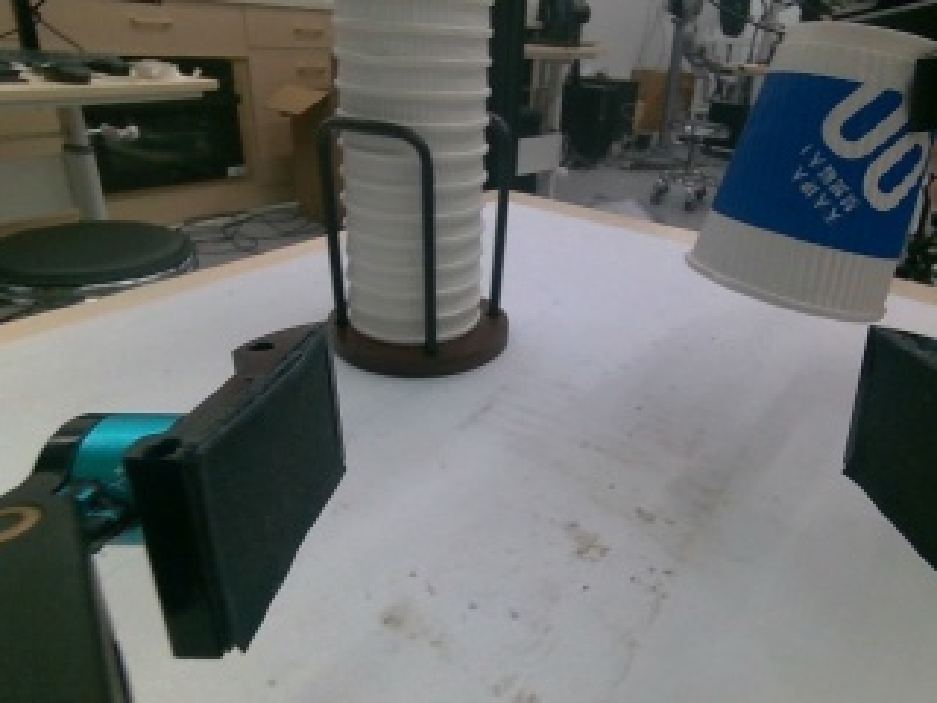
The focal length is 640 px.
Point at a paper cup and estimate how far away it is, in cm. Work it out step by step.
Location: (812, 212)
Opposite edges: (744, 134), (921, 197)
Size in the image = √((921 - 744)² + (197 - 134)²) = 188 px
Actual size ≈ 6.4 cm
Depth = focal length · actual size / size in the image = 640 · 6.4 / 188 = 21.8 cm
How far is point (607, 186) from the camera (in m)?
3.624
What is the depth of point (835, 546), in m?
0.251
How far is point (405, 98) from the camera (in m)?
0.295
